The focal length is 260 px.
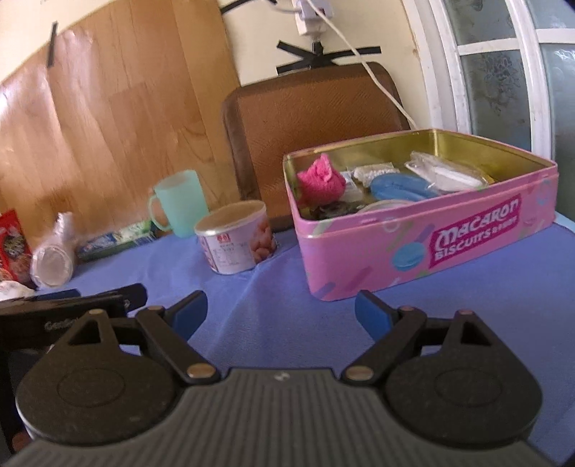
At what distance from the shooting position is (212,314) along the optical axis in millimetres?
221

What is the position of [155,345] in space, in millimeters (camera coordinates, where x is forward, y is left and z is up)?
(68, 36, -34)

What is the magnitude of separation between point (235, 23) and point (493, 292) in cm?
56.4

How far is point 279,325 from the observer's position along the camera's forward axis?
189mm

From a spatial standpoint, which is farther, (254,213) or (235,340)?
(254,213)

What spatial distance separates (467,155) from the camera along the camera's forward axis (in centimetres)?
34.0

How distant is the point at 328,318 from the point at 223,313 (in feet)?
0.290

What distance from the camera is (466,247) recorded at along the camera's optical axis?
0.603 feet

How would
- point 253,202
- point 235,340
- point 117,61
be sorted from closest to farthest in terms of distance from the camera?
point 235,340, point 253,202, point 117,61

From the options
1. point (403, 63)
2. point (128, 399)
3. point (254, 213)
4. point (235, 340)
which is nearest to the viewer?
point (128, 399)

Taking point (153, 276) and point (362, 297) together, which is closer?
point (362, 297)

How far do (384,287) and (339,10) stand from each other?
0.541m

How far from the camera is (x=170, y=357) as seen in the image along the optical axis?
2.41 inches

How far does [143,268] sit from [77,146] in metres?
0.343

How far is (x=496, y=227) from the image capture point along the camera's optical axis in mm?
176

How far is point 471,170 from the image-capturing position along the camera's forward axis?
285mm

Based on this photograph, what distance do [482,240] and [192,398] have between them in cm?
23.6

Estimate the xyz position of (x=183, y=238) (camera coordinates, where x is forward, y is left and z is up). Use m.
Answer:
(0.437, 0.162, -0.013)

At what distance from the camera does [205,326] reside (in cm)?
20.9

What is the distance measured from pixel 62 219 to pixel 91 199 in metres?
0.100

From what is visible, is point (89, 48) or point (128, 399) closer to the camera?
point (128, 399)

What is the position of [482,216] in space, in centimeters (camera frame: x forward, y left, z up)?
(17.0, -16.4, 1.1)

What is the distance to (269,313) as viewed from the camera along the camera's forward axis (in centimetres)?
19.9
